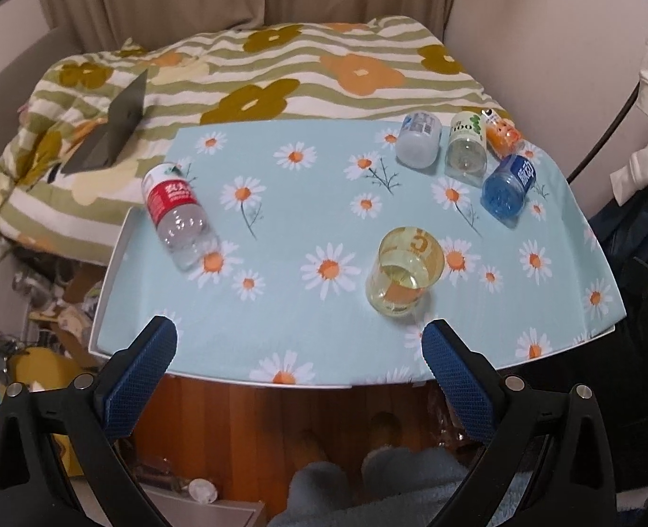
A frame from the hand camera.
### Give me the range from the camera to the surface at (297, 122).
approx. 43.2 cm

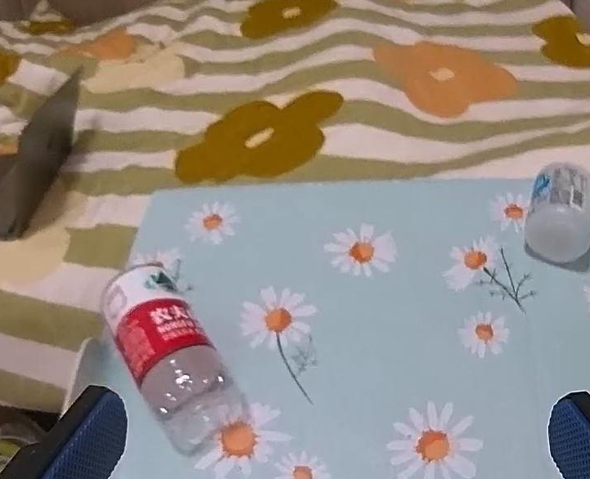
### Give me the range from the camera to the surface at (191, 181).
approx. 80.7 cm

